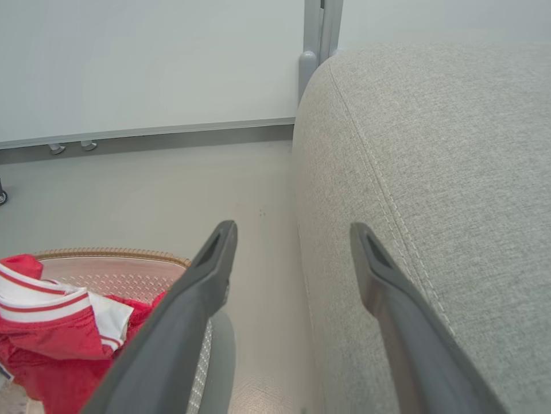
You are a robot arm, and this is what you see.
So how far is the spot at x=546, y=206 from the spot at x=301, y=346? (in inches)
about 14.5 in
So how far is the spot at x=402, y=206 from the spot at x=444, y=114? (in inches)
about 3.9 in
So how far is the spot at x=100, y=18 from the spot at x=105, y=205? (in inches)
about 14.9 in
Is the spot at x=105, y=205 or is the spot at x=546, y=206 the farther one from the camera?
the spot at x=105, y=205
